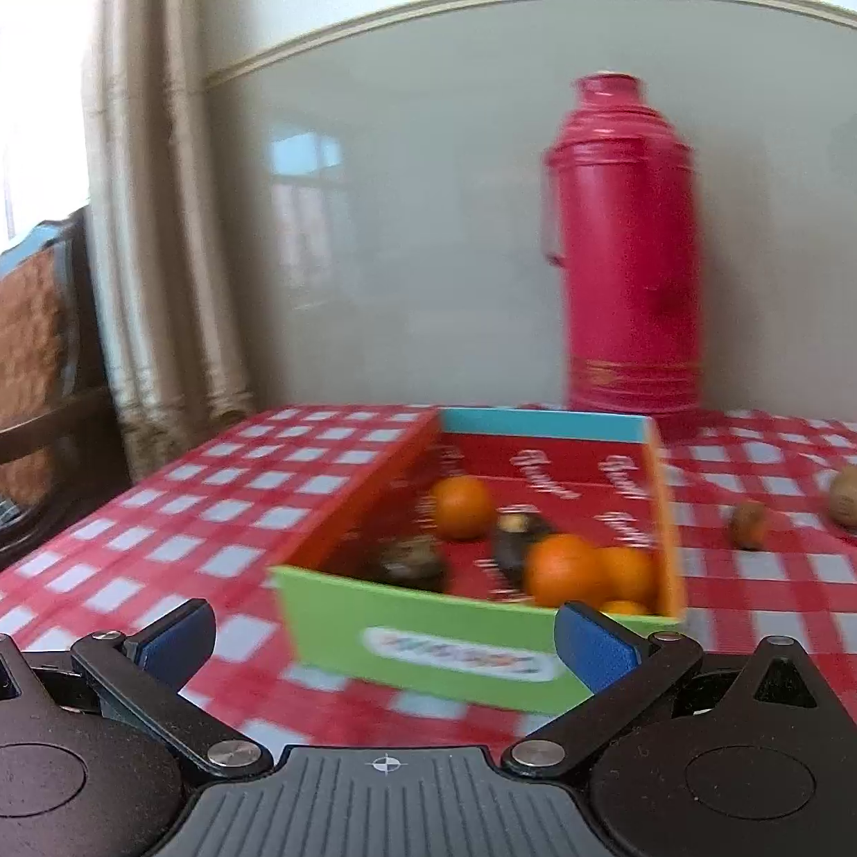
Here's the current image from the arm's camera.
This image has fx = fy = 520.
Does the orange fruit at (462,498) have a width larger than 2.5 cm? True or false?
True
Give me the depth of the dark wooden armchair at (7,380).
78.3 cm
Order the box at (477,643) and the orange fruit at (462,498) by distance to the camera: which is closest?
The box
